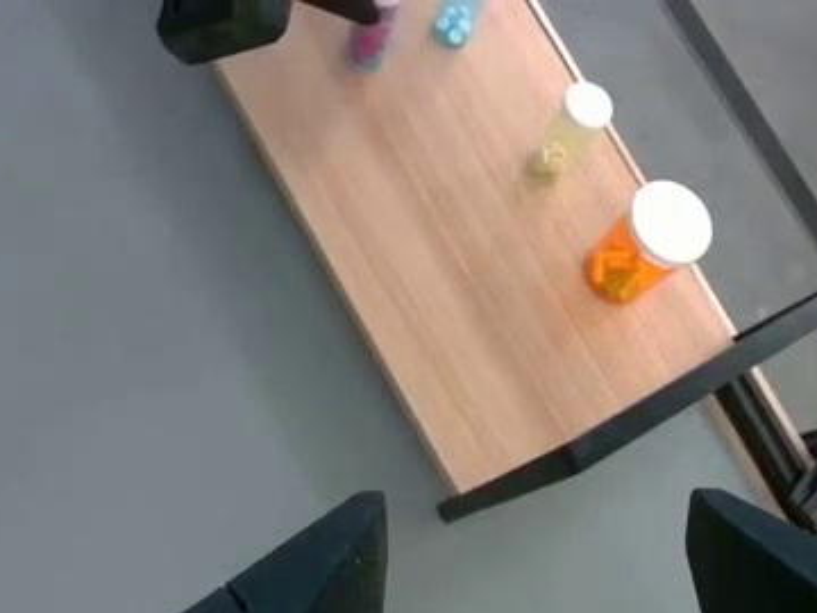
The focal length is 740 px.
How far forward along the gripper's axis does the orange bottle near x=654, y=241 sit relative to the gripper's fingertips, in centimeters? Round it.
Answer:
around 27 centimeters
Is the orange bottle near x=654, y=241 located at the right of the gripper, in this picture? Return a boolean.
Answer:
true
